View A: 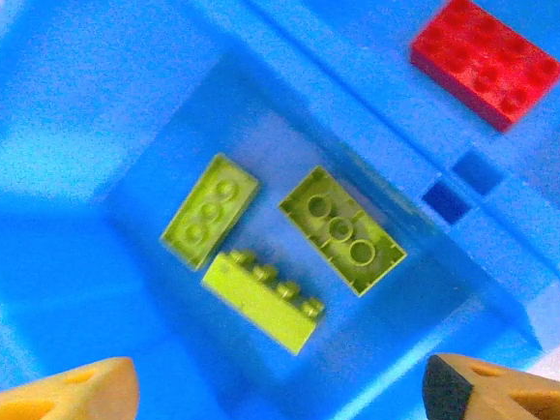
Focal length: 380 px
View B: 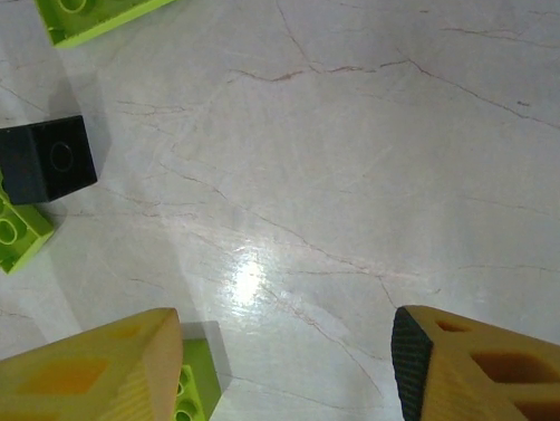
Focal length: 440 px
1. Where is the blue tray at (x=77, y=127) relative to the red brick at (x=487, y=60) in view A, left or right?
left
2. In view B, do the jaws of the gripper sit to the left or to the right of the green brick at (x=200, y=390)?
right
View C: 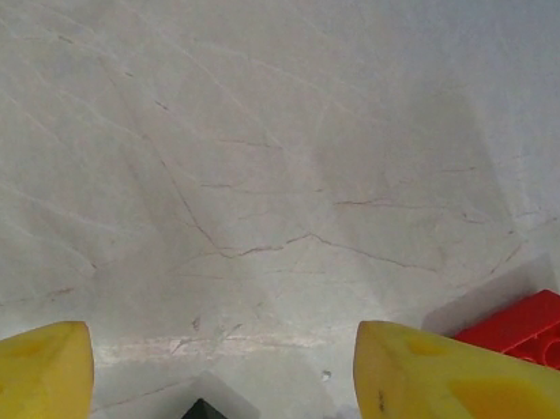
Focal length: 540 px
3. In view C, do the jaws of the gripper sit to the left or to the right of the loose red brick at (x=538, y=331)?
left
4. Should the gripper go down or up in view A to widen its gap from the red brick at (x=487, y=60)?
down
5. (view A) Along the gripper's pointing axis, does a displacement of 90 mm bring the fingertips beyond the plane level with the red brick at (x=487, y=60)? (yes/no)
no
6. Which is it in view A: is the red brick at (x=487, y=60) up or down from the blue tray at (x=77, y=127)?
up
